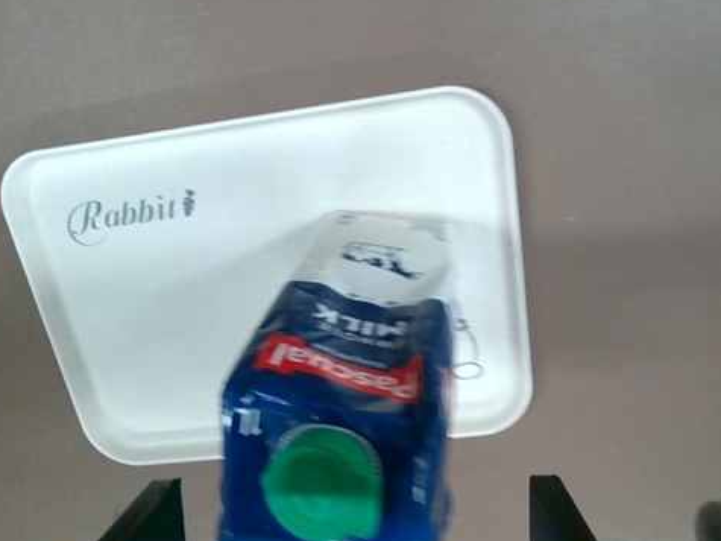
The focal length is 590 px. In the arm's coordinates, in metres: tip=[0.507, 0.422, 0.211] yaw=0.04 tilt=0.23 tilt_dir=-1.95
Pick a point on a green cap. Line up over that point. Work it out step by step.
Green cap: pixel (330, 485)
Going straight down, the gripper lands at: (356, 487)
Offset right in the image ≈ -0.008 m
Offset up in the image ≈ 0.001 m
Image right, in the arm's axes = (cos(yaw), sin(yaw)) = (cos(0.04), sin(0.04)) = (0.999, 0.040)
Image up, in the arm's axes = (-sin(yaw), cos(yaw)) = (-0.040, 0.999)
Move = offset right × image right + offset up × image up = -0.008 × (0.999, 0.040) + 0.001 × (-0.040, 0.999) = (-0.008, 0.001) m
Target = tip + move = (0.507, 0.422) + (-0.008, 0.001) = (0.499, 0.423) m
Length of the move = √((-0.008)² + 0.001²) = 0.008 m
Already lined up (within 0.02 m)? 0.008 < 0.02, so yes
